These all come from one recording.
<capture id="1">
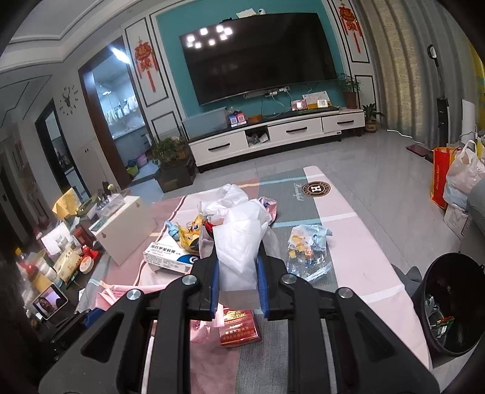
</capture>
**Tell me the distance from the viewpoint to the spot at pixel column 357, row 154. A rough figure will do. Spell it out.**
one hundred fifty centimetres

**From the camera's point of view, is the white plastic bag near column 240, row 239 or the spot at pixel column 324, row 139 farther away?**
the spot at pixel column 324, row 139

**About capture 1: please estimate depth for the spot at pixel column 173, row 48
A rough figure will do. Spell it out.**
one hundred fifty-seven centimetres

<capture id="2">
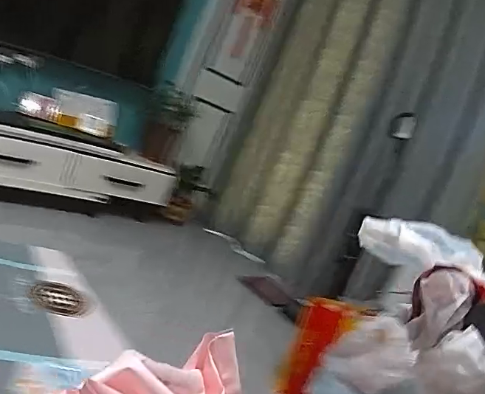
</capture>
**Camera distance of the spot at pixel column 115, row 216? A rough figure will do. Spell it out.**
two hundred forty centimetres

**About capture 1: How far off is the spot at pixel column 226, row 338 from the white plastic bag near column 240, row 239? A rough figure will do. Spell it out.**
twenty-one centimetres

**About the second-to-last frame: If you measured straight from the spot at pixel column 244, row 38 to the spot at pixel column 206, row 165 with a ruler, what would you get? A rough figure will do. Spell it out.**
one hundred fifty-seven centimetres

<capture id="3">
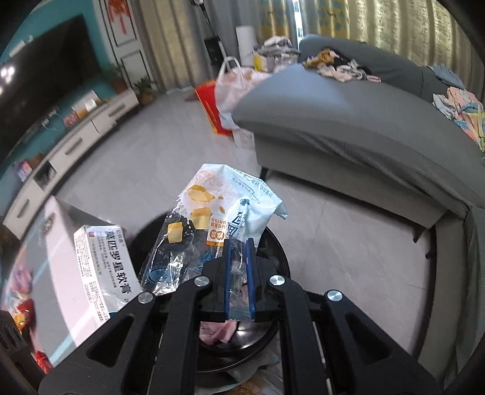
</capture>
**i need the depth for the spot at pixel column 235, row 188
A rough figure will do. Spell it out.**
fifteen centimetres

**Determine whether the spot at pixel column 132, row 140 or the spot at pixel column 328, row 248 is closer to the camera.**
the spot at pixel column 328, row 248

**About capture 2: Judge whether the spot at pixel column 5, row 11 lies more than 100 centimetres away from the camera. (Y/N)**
Y

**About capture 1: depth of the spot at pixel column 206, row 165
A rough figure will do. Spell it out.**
two hundred six centimetres

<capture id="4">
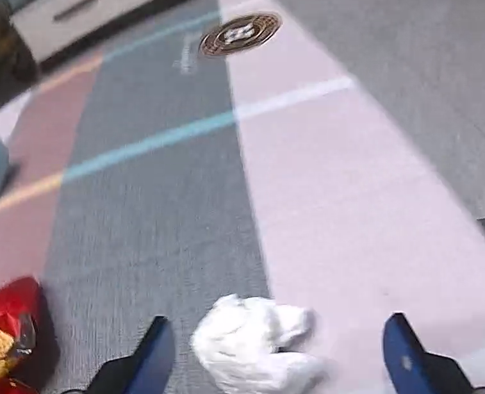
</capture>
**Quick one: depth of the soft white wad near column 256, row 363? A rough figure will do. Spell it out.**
fourteen centimetres

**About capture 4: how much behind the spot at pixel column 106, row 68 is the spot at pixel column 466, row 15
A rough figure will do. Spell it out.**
fifty-nine centimetres

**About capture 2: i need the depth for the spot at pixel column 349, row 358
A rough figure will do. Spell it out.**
one hundred sixteen centimetres

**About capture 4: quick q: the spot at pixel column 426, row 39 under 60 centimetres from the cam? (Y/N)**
N

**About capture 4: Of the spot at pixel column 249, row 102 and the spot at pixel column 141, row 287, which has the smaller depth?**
the spot at pixel column 141, row 287

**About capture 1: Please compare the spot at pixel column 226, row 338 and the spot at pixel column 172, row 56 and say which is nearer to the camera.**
the spot at pixel column 226, row 338

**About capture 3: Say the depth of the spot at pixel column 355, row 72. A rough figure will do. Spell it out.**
sixty-one centimetres

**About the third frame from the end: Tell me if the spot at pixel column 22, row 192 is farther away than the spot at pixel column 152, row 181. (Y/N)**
N

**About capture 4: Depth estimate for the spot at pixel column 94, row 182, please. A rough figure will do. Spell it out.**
twenty-nine centimetres

